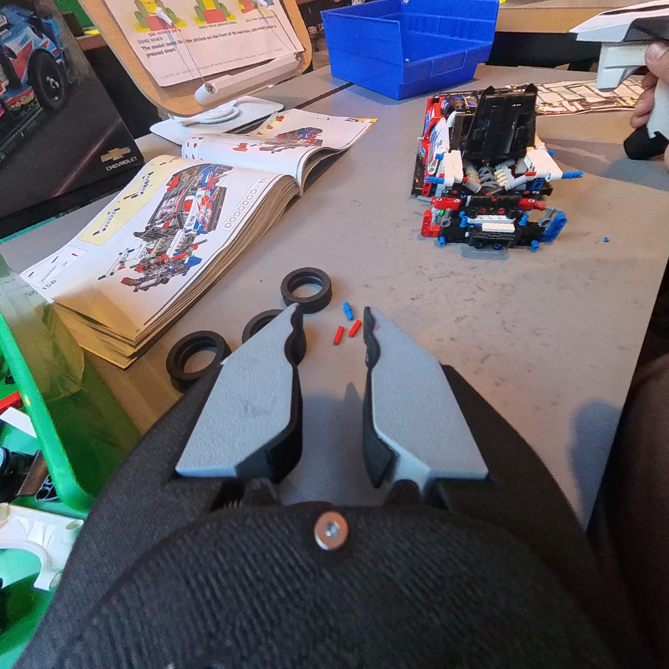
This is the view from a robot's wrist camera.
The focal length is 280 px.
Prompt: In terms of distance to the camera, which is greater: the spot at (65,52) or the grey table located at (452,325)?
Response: the spot at (65,52)

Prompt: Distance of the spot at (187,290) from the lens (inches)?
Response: roughly 9.5 inches

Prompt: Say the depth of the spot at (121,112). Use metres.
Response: roughly 1.491 metres

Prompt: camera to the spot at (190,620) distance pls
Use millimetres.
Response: roughly 40 millimetres

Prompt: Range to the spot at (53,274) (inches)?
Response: roughly 10.9 inches

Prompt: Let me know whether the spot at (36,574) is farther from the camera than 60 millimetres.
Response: yes

